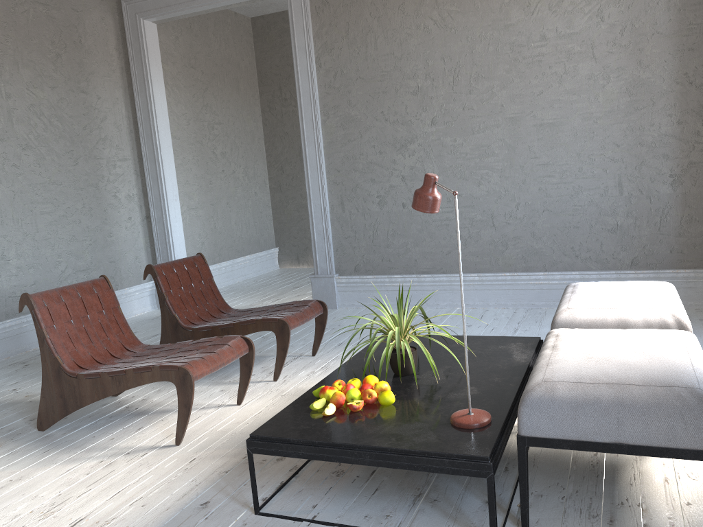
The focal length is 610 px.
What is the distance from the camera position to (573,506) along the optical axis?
6.60ft

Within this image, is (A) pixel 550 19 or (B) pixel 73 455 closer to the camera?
(B) pixel 73 455

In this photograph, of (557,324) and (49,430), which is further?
(49,430)

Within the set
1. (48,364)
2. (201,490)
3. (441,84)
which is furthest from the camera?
(441,84)

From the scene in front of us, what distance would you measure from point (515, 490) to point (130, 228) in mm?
4841

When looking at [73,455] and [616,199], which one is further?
[616,199]

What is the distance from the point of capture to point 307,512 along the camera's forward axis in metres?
2.11

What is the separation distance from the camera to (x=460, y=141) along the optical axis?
15.8ft

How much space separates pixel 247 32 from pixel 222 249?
2.87 m

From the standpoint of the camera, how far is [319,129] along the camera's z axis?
5.20m

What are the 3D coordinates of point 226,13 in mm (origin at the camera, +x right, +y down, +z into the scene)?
(-1838, -3049, 7408)

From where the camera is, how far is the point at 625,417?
1732 mm

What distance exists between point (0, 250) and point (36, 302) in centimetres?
205

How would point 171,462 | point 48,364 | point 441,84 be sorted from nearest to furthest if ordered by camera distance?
point 171,462 < point 48,364 < point 441,84

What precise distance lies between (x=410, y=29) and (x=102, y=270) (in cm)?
344

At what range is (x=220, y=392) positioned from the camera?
343 centimetres

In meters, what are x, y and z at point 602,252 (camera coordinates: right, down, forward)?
(1.68, -0.08, 4.55)

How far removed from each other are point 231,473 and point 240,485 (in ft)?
0.39

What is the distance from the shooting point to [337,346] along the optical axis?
417 cm

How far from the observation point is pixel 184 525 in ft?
6.89

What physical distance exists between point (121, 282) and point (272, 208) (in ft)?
9.32

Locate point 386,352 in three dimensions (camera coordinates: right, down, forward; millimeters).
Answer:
(34, 334, 2286)

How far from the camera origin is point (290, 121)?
7919 mm
